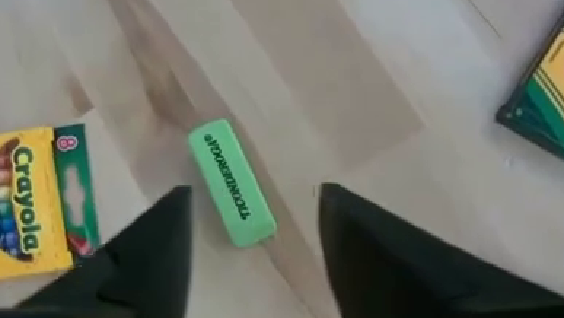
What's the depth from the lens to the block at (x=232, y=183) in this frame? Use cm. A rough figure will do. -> About 22 cm from the camera.
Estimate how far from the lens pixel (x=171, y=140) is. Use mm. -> Looks like 231 mm.
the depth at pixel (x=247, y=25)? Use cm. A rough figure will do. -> Depth: 23 cm.
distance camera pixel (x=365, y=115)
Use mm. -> It's 232 mm away.
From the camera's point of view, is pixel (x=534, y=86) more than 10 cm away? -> Yep.
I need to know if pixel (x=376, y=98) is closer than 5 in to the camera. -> Nope.
